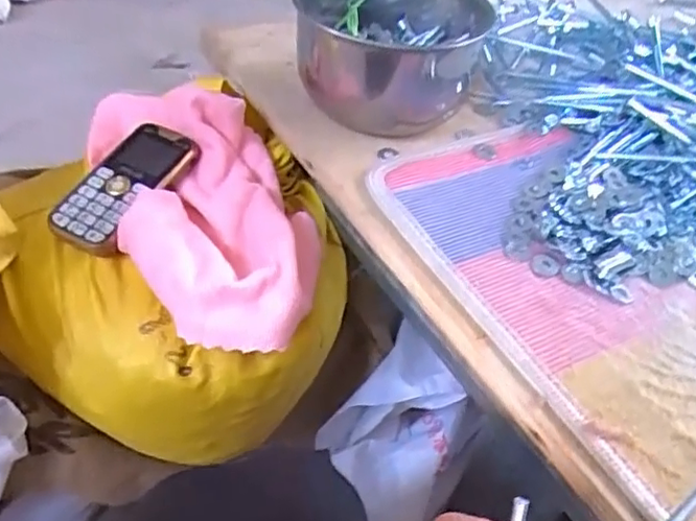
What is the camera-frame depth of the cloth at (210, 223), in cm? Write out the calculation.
Opposite edges: (129, 94), (283, 349)
True span parallel to the image plane ≈ 23.7 cm
Span in the image = √((283 - 129)² + (349 - 94)²) = 298 px
Focal length ≈ 650 px
Depth = focal length × true span / span in the image = 650 × 23.7 / 298 = 51.7 cm
